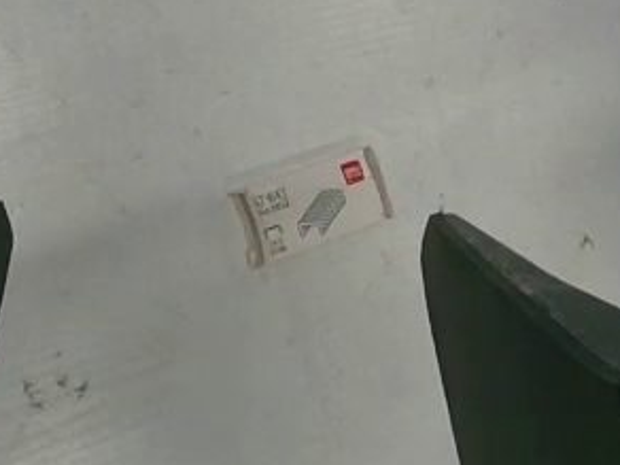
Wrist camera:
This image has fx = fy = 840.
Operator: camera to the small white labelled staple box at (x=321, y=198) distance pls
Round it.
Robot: Around 33 cm.
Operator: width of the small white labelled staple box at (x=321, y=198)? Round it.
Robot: Around 3 cm.
